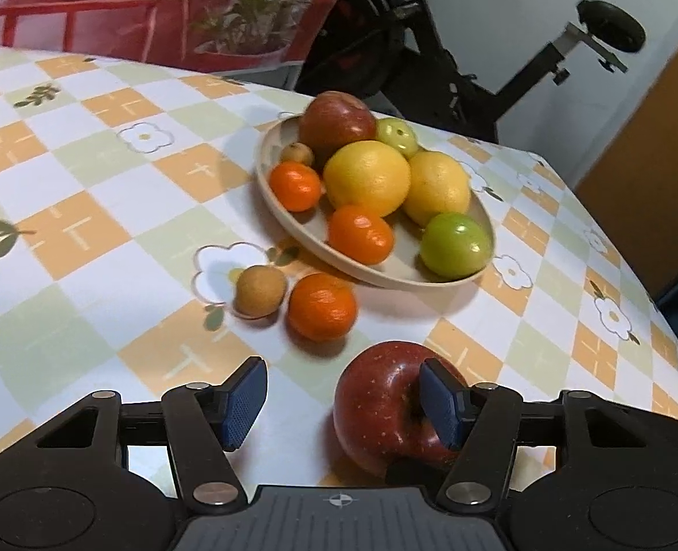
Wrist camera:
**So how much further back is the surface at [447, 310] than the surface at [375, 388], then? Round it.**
Close to 13 cm.

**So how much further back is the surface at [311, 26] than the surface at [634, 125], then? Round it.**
Close to 46 cm.

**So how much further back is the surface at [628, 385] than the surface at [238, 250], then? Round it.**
Close to 6 cm.

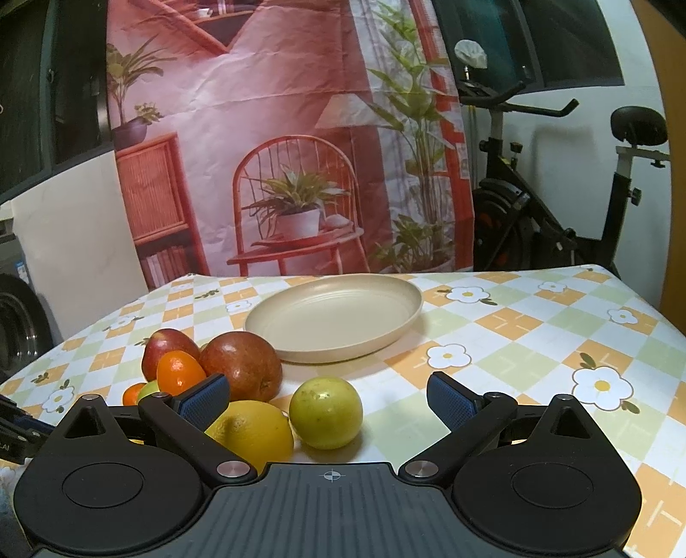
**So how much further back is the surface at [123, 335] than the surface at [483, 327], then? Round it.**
Close to 14 cm.

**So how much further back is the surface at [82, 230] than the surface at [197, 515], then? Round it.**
Close to 97 cm.

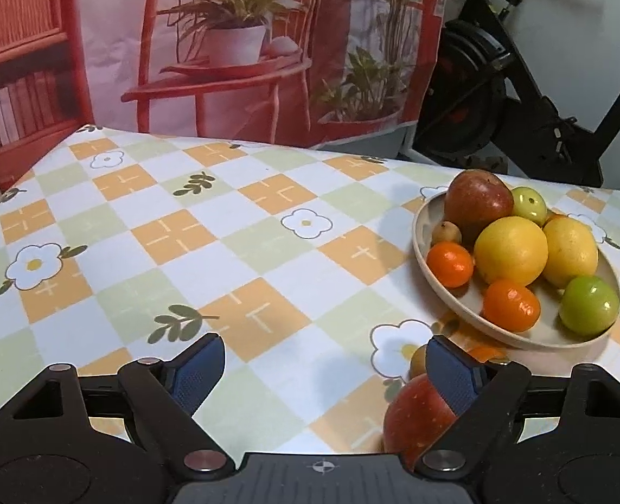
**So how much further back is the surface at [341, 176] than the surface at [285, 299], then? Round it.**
Close to 14 cm.

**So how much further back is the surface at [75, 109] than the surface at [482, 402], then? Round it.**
Close to 53 cm.

